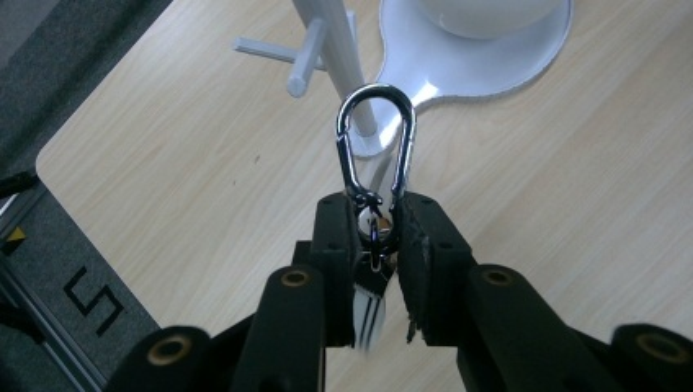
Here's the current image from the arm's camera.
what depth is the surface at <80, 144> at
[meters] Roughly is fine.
It's 0.39 meters away.
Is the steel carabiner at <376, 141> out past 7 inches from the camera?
Yes
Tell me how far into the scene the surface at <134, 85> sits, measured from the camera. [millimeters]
It's roughly 388 millimeters from the lens.
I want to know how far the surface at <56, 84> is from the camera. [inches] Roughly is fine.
Depth: 49 inches.
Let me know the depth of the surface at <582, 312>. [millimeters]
Around 293 millimeters.
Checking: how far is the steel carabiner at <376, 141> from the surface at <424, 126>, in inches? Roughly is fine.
Estimated: 2 inches.
